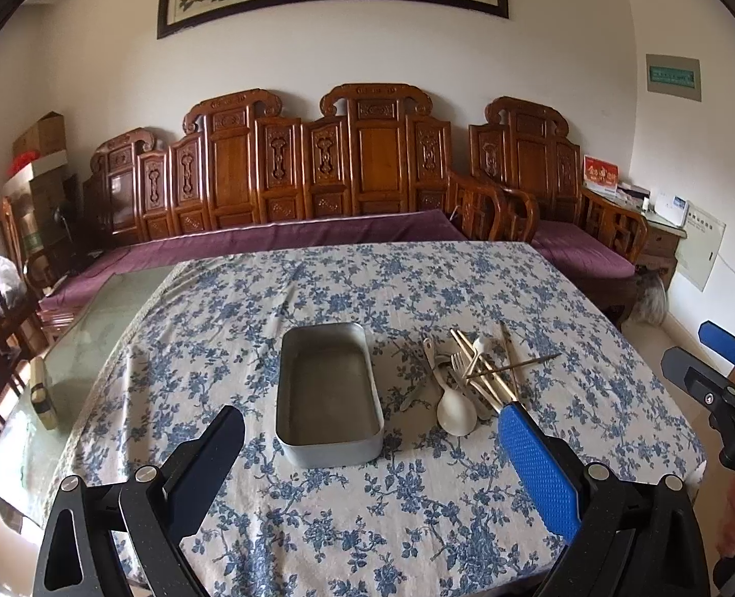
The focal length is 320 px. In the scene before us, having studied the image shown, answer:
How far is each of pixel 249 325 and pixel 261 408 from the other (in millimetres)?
206

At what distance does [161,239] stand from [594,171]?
2419 mm

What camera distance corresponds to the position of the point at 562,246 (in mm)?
1107

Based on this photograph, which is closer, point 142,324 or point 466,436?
point 466,436

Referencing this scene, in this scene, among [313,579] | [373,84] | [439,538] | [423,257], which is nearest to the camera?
[313,579]

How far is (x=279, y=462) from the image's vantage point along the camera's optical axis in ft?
1.093

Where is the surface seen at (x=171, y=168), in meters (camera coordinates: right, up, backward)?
(-1.003, 0.686, -1.292)

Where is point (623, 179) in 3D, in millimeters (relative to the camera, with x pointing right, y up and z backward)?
(1657, 818, -1438)

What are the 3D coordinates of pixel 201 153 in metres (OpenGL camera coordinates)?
(-0.819, 0.730, -1.285)

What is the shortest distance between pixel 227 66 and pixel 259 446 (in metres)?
1.655

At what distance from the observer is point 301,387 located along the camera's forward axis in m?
0.436

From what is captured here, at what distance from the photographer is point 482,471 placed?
314 millimetres

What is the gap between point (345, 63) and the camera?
1193 mm

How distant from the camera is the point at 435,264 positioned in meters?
0.760

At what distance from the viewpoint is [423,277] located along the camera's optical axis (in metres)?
0.701

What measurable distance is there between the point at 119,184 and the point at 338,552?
194.1 centimetres

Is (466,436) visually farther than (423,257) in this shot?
No

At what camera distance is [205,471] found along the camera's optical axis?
7.7 centimetres

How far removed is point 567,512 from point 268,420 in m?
0.395

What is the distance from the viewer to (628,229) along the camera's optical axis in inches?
43.44

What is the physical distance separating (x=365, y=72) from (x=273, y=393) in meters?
1.464

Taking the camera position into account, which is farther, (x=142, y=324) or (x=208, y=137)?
(x=208, y=137)

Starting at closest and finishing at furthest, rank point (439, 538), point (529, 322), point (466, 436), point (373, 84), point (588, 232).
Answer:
point (439, 538) < point (466, 436) < point (529, 322) < point (373, 84) < point (588, 232)
